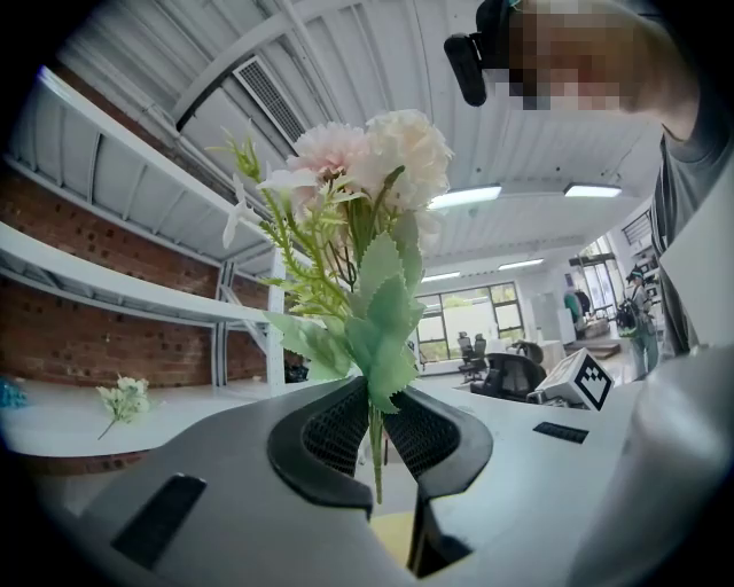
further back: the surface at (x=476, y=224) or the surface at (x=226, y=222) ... the surface at (x=476, y=224)
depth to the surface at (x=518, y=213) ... 2.2m
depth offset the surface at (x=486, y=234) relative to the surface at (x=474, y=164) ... 1.4m
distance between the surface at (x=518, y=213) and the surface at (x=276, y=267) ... 3.5m
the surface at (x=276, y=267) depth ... 0.9m
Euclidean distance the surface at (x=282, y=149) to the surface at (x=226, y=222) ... 0.8m
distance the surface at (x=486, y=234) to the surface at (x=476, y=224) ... 0.5m
